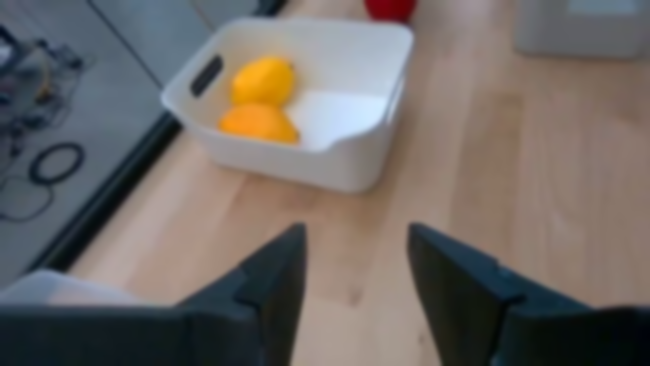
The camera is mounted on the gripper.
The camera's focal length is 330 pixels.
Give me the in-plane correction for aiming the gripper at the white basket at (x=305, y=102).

left 0.036 m, then up 0.018 m

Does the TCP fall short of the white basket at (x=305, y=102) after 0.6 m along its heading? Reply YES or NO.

NO

